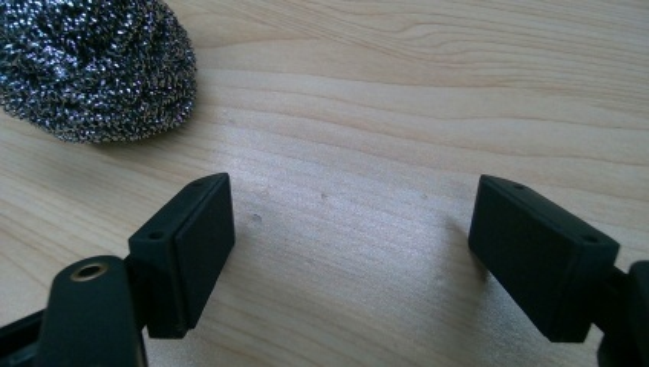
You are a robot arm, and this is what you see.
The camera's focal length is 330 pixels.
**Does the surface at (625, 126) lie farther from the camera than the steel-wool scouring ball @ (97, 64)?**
Yep

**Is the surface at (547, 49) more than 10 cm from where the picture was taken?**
Yep

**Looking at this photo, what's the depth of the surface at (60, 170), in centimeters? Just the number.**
11.9

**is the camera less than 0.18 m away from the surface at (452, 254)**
Yep

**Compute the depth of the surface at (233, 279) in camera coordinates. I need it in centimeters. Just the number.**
10.2

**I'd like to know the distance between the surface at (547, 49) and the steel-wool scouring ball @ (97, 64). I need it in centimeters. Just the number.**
17.4

